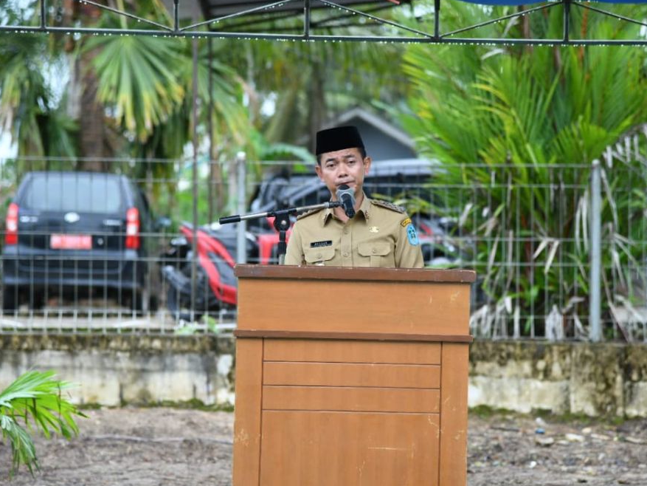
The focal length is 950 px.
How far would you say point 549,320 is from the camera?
26.2ft

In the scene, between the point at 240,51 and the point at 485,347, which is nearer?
the point at 485,347

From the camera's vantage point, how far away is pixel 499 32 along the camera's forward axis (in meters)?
8.50

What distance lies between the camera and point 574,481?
5.95 metres

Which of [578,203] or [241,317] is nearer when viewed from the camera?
[241,317]

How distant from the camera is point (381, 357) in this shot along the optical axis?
10.3 feet

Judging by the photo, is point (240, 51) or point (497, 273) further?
point (240, 51)

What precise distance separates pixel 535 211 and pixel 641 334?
1.42 m

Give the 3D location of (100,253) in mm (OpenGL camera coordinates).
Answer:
(-1991, -96, -8612)

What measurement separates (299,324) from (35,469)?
4.00 m

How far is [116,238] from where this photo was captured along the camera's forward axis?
911 cm

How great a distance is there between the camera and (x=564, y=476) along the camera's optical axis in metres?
6.16

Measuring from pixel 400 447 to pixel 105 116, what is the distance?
15826 millimetres

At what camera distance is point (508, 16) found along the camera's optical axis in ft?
19.4

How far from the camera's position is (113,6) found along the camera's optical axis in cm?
1369

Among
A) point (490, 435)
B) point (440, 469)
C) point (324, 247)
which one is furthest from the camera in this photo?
point (490, 435)

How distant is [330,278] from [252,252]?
5.90m

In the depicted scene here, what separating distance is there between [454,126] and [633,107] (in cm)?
156

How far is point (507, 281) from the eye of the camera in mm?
8199

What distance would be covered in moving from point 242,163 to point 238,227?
564 millimetres

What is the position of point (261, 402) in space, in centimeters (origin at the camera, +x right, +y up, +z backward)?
(-20, -52, -312)

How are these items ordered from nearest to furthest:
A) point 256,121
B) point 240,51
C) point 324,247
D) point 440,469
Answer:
point 440,469 → point 324,247 → point 240,51 → point 256,121

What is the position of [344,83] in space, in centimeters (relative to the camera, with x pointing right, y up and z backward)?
(81, 605, -3606)
